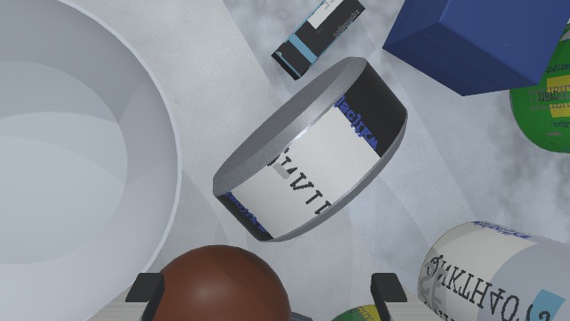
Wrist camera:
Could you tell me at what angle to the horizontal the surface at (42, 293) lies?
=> ~47°
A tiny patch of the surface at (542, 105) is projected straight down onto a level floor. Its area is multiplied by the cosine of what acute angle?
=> ~90°
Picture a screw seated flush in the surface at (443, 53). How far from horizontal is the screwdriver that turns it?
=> ~0°
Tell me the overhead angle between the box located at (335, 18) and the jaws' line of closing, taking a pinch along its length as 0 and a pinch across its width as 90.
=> ~47°
